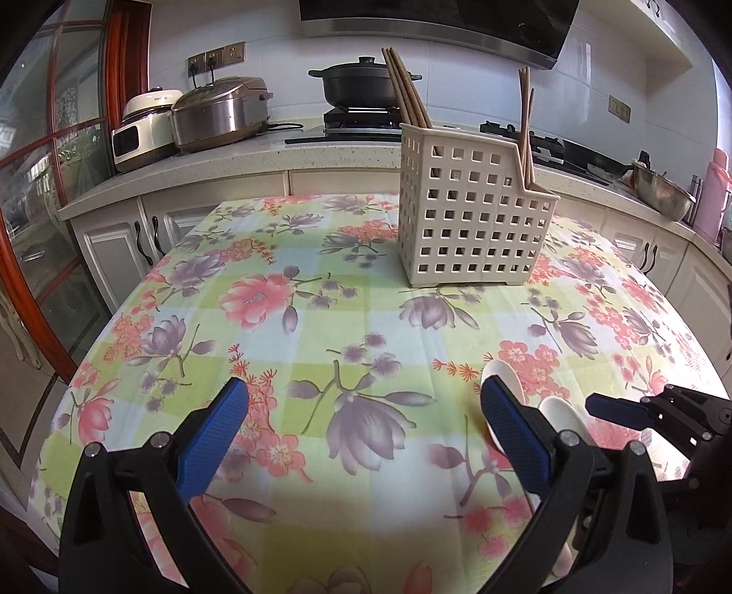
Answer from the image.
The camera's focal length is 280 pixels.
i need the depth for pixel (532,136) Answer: 611 millimeters
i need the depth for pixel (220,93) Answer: 513 millimeters
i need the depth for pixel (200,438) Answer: 70 millimeters
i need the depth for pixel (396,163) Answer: 448 millimeters
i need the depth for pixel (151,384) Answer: 172 millimeters
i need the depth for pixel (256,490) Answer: 124 millimeters
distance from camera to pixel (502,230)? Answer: 236 millimeters
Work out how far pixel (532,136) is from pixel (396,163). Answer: 506 millimeters
